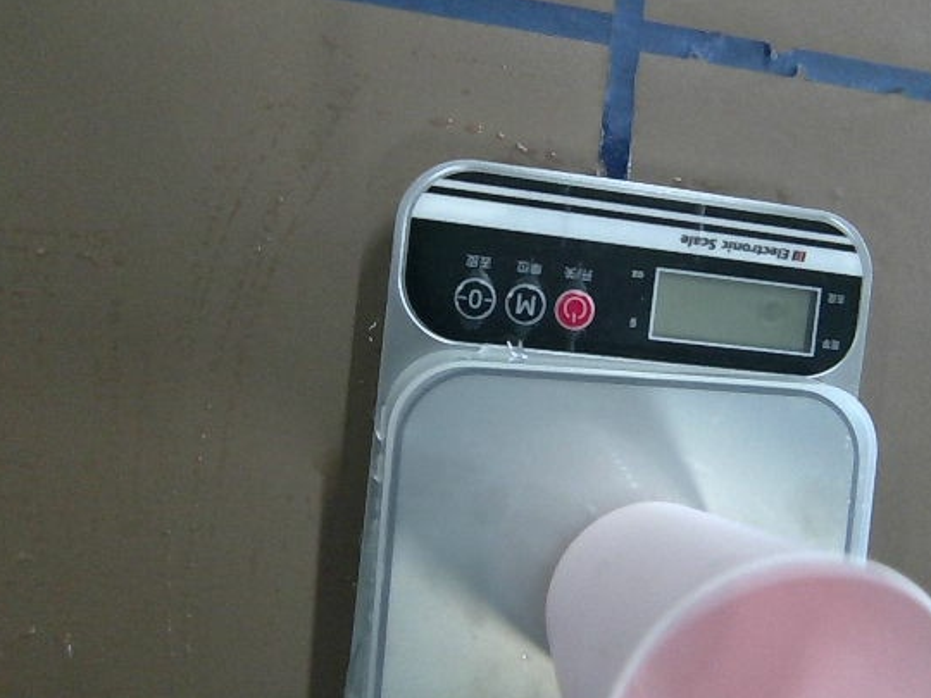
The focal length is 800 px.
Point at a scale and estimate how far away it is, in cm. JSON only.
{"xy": [606, 343], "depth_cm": 23.5}
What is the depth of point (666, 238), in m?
0.237
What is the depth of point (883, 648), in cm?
19.1
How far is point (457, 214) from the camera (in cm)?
22.4
